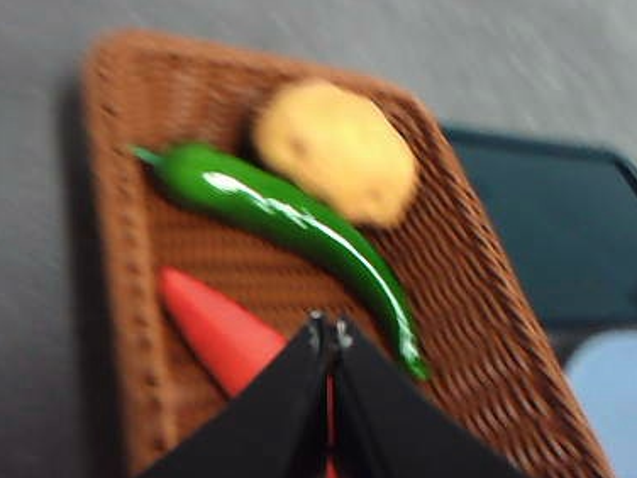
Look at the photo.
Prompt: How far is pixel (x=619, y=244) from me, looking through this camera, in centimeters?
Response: About 54.5cm

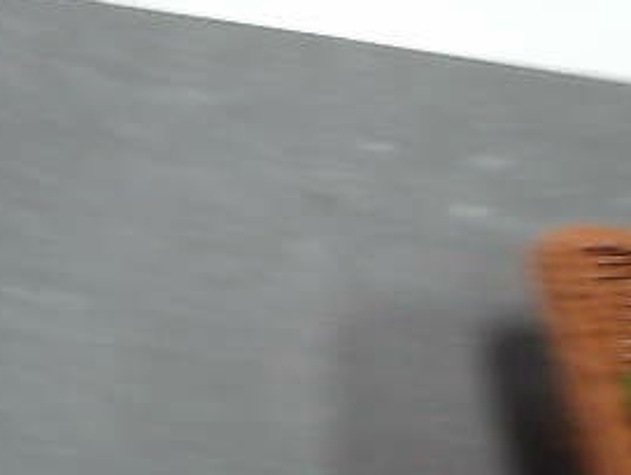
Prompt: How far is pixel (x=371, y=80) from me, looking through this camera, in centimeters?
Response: About 69.2cm

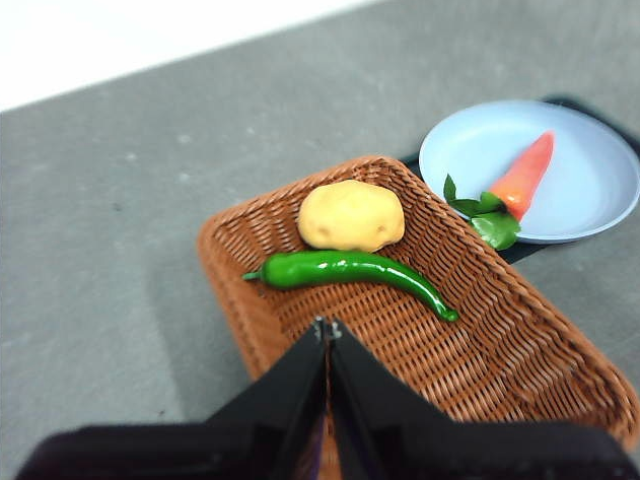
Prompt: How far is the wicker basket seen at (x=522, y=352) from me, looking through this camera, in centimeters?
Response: About 31.4cm

